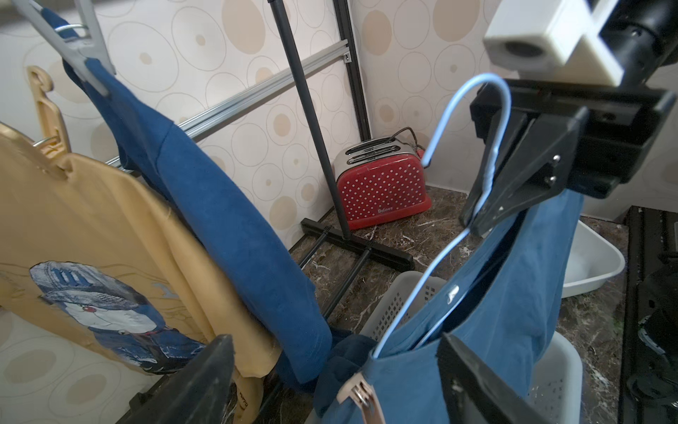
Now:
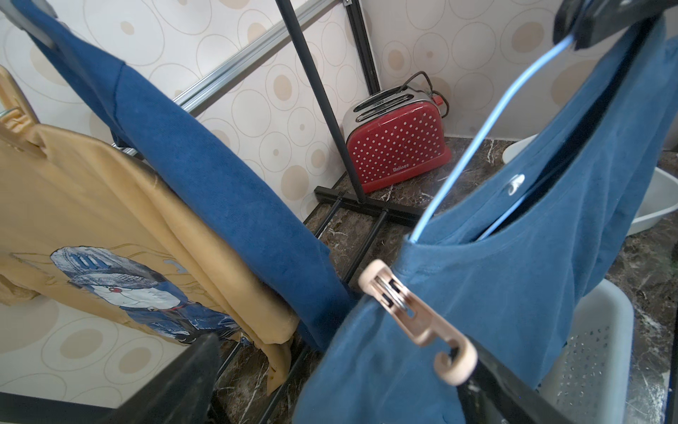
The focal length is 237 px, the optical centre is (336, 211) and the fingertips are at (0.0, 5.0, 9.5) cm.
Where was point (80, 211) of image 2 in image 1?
[81, 230]
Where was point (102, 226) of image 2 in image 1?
[99, 245]
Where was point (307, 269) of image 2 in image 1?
[296, 304]
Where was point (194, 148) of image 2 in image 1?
[216, 192]
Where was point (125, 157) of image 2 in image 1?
[145, 188]
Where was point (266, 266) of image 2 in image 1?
[262, 300]
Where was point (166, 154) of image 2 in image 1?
[193, 196]
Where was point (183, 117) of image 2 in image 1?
[211, 167]
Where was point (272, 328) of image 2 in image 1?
[253, 360]
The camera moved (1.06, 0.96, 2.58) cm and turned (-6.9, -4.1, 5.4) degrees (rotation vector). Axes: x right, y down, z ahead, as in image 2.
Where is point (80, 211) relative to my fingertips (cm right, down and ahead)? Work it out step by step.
Same point in image 1: (81, 230)
Lens distortion: small
Without the rotation = (81, 230) rotated by (6.9, 4.1, -5.4) degrees = (118, 222)
Shift in x = 118 - 80 = 38 px
Pixels from centre = 118 - 336 = -218 px
Depth = (focal length * move right - pixels from centre * move ahead) / shift = (237 * 1.06 - (-218) * 2.58) / 38 = (251.22 - (-562.44)) / 38 = 813.66 / 38 = 21.4 cm
Right of the camera = (x - centre x) * depth / focal length = (80 - 336) * 21.4 / 237 = -23.1 cm
Down from the camera = (y - centre y) * depth / focal length = (211 - 211) * 21.4 / 237 = 0.0 cm
Offset = (right, down, depth) - fingertips = (-23.1, 0.0, 21.4) - (0.0, 5.0, 9.5) = (-23.1, -5.0, 11.9) cm
Between the fingers? no
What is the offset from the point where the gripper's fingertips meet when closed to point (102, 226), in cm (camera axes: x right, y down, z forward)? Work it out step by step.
Same point in image 1: (99, 245)
Lens distortion: small
Without the rotation = (99, 245) rotated by (6.9, 4.1, -5.4) degrees = (136, 235)
Shift in x = 136 - 102 = 34 px
Pixels from centre = 136 - 336 = -200 px
Depth = (focal length * move right - pixels from centre * move ahead) / shift = (237 * 1.06 - (-200) * 2.58) / 34 = (251.22 - (-516)) / 34 = 767.22 / 34 = 22.6 cm
Right of the camera: about -22.4 cm
Down from the camera: about 1.3 cm
Offset = (right, down, depth) - fingertips = (-22.4, 1.3, 22.6) - (0.0, 5.0, 9.5) = (-22.4, -3.7, 13.1) cm
Between the fingers? no
